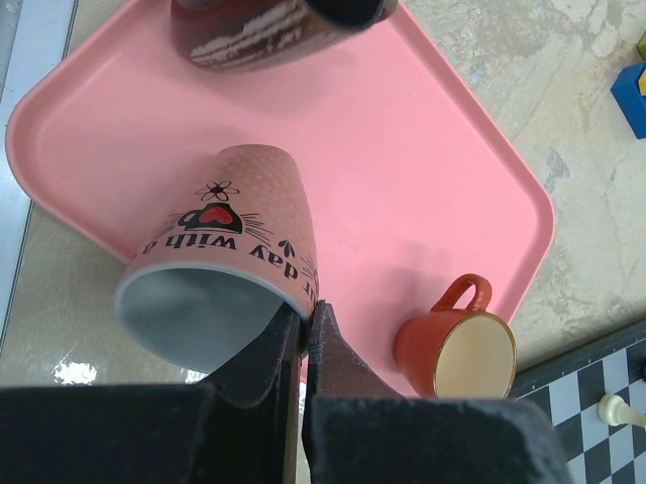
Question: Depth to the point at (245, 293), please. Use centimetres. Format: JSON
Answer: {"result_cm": 17.4}

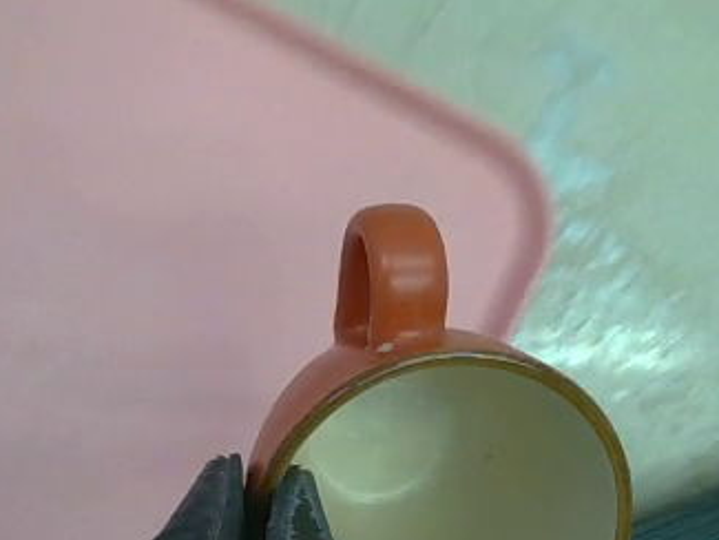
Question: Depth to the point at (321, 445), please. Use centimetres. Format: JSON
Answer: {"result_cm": 14.9}

